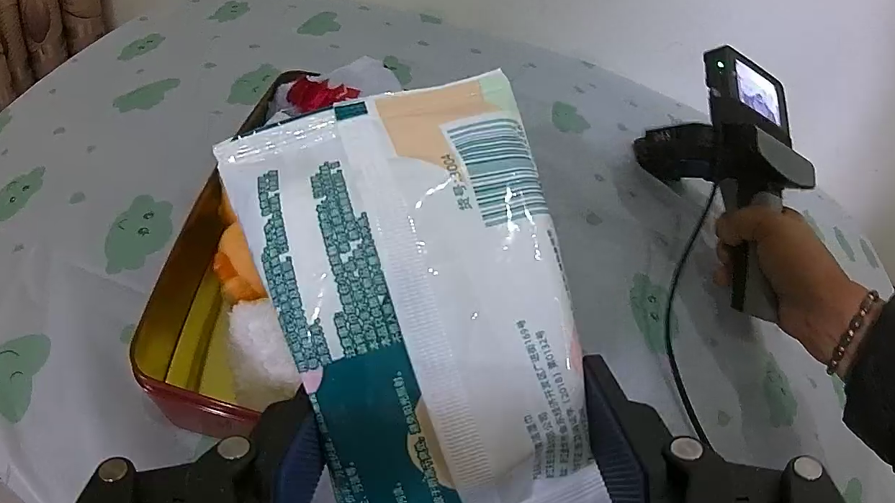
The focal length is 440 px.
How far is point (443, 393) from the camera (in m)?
0.097
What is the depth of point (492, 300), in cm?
10.6
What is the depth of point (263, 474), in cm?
6.8
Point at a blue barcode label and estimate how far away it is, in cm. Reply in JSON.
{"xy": [493, 151], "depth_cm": 11.3}
